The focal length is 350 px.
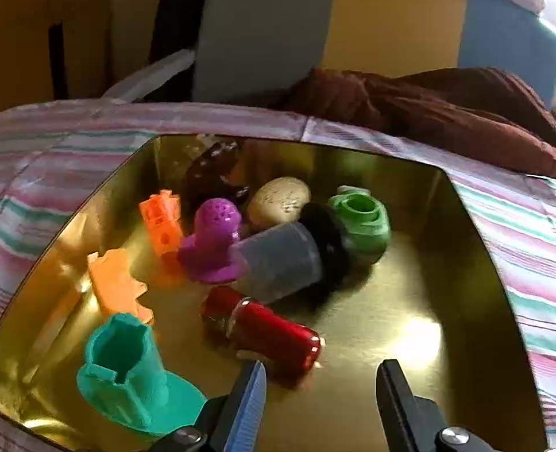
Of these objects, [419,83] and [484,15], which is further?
[484,15]

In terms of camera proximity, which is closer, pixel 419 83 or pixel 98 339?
pixel 98 339

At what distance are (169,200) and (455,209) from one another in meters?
0.221

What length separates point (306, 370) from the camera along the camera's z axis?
18.6 cm

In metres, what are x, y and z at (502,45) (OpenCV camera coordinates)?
(0.642, -0.575, 0.805)

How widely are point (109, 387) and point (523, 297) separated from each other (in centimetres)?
31.0

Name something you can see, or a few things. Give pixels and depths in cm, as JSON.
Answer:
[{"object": "brown pillow", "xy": [442, 114], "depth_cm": 47.2}, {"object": "speckled stone", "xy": [279, 200], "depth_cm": 27.2}, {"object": "gold tray", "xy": [495, 400], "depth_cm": 15.2}, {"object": "red can", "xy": [265, 329], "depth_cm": 18.8}, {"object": "black lid", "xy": [329, 244], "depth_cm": 21.7}]

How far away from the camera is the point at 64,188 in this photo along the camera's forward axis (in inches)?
13.42

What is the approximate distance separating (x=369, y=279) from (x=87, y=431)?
216 millimetres

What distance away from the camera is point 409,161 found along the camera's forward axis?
0.301m

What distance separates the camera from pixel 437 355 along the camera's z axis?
200 mm

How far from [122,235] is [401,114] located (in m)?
0.421

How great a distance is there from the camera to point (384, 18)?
33.19 inches

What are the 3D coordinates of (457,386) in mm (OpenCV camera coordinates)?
(110, 97, 181)

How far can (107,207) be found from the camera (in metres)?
0.249

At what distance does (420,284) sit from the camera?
25.0 centimetres

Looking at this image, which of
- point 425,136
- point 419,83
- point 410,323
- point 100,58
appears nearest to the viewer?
point 410,323

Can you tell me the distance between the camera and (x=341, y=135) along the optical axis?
45.6 centimetres
